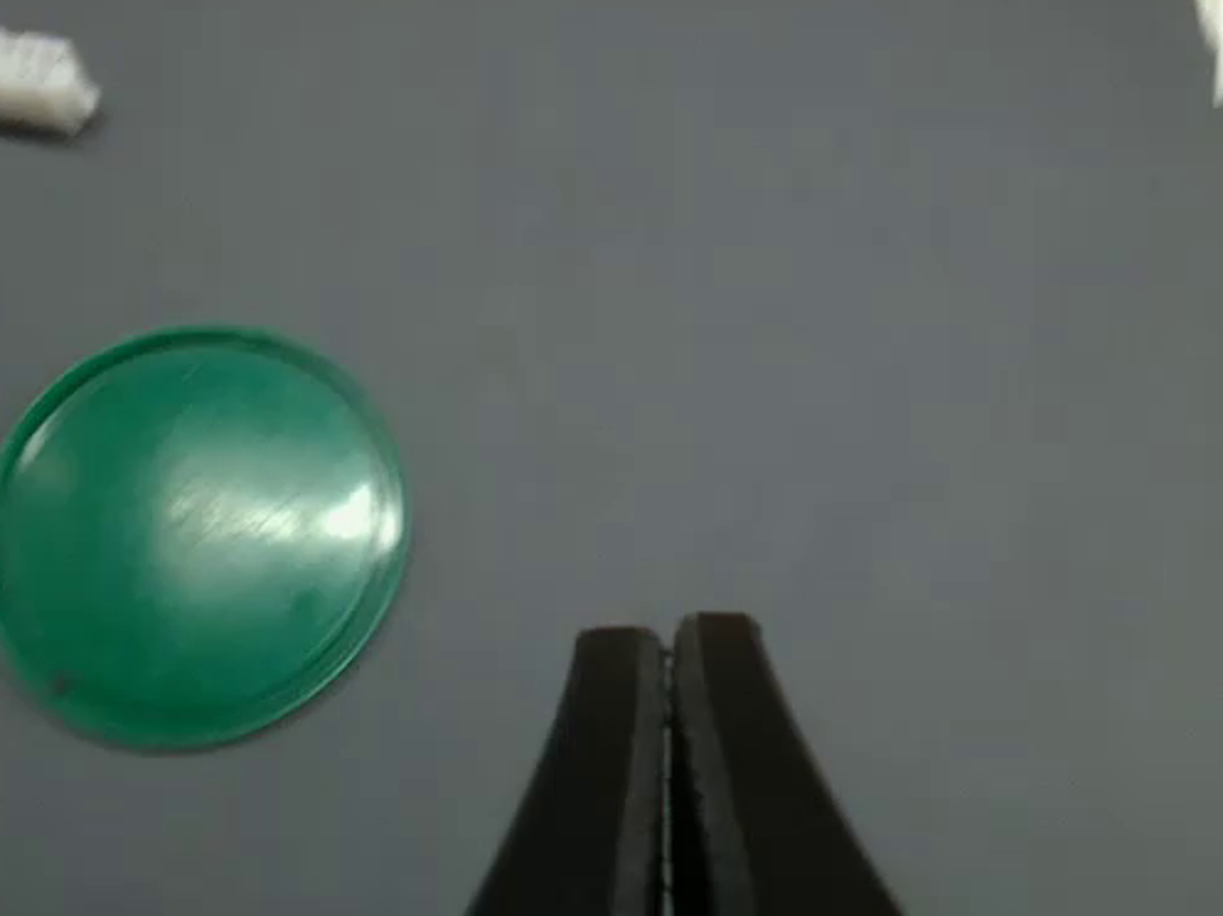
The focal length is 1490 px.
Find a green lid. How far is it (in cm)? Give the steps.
Position in the image: (190, 538)
Edges: (4, 647), (377, 423)
Size in pixels = sqrt((377 - 4)^2 + (647 - 423)^2) = 435 px
Real size: about 8.9 cm
Depth = focal length * real size / size in pixels = 1490 * 8.9 / 435 = 30.5 cm
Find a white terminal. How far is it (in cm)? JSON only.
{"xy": [18, 82], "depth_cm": 33.3}
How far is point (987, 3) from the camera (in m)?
0.371
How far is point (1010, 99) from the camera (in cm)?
36.3
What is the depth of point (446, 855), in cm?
30.7
